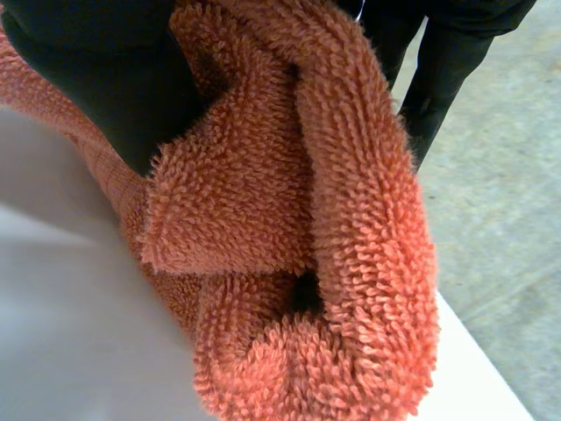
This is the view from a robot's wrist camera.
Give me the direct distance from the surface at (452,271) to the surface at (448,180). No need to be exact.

Roughly 7 inches in a straight line.

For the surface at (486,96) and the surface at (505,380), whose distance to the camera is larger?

The surface at (486,96) lies farther out.

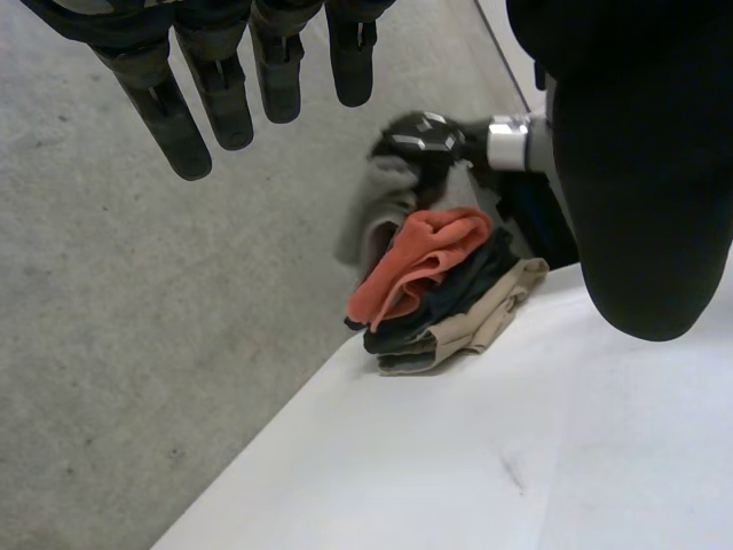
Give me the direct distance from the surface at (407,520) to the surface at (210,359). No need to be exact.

Roughly 19 inches in a straight line.

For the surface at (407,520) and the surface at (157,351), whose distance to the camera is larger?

The surface at (157,351) lies farther out.

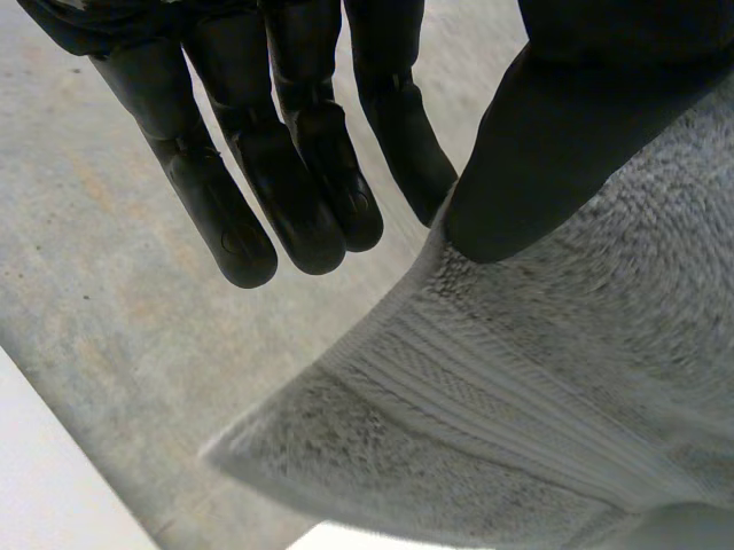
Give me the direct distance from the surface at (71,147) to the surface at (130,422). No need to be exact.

Roughly 16 inches in a straight line.

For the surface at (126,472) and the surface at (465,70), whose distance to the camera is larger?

The surface at (465,70) lies farther out.

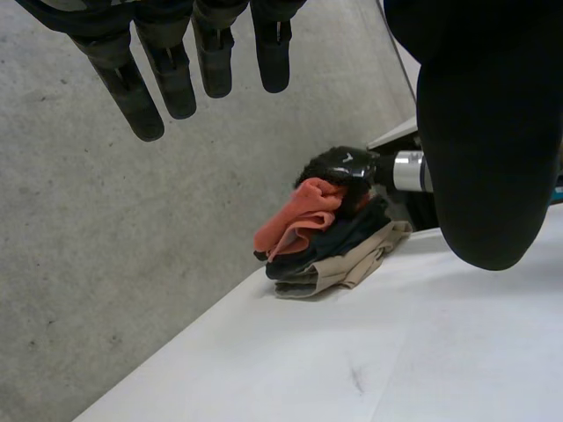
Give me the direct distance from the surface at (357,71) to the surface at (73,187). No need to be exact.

Roughly 64 inches in a straight line.

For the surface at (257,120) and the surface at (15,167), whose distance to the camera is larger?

The surface at (257,120) lies farther out.

